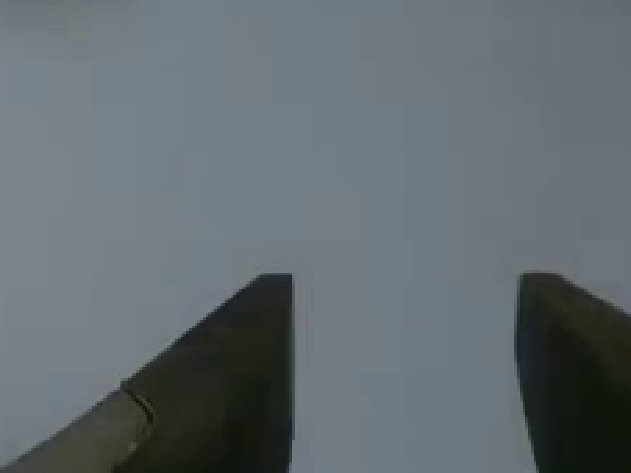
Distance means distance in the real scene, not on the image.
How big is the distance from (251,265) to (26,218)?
0.09 meters

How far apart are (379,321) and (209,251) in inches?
2.37

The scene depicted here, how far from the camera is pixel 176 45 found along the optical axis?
0.31 metres

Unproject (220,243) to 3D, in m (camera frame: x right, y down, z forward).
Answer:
(-0.028, 0.002, 0.274)

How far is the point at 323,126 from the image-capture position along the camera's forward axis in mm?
273

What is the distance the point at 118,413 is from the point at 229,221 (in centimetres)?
20.5

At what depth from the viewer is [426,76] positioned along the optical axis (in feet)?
0.87

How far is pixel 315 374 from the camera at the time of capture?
246 millimetres

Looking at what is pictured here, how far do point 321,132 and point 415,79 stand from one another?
0.03 metres

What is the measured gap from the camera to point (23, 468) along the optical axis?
64 mm

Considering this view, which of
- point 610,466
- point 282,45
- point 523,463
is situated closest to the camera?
point 610,466

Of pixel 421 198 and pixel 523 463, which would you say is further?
pixel 421 198

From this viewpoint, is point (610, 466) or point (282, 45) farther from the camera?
point (282, 45)

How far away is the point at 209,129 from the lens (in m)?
0.29

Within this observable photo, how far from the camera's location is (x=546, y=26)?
9.99 inches

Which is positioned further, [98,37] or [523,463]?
[98,37]

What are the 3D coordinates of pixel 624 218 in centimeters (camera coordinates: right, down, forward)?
(7.8, -0.5, 22.6)

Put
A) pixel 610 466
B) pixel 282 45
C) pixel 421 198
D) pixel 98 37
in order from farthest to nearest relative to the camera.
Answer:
pixel 98 37
pixel 282 45
pixel 421 198
pixel 610 466

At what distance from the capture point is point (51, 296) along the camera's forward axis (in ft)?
0.96

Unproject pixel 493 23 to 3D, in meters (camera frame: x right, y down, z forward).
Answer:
(0.052, -0.063, 0.261)

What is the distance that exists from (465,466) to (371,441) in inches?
0.99

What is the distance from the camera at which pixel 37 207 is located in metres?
0.31

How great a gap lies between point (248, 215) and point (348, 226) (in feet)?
0.11
